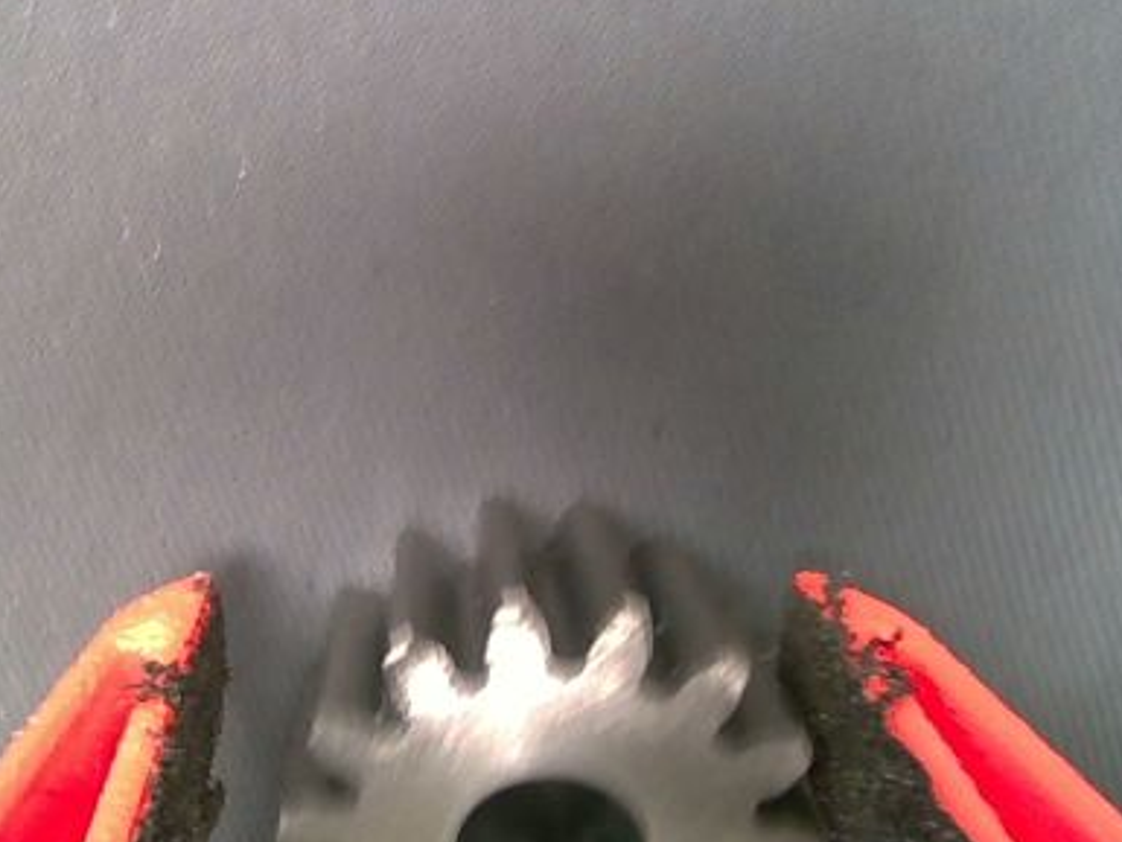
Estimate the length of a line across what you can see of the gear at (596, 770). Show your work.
Physical size ≈ 3.7 cm
Edge pixels: (298, 770), (802, 770)
Size in the image = 802 − 298 = 504 px
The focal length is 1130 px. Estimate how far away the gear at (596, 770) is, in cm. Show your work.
Distance = focal length × physical size ÷ size in the image = 1130 × 3.7 ÷ 504 = 8.3 cm
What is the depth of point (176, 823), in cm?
7.5
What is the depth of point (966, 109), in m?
0.098
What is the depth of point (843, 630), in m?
0.082
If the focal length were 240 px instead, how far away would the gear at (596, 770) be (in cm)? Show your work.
Distance = focal length × physical size ÷ size in the image = 240 × 3.7 ÷ 504 = 1.8 cm
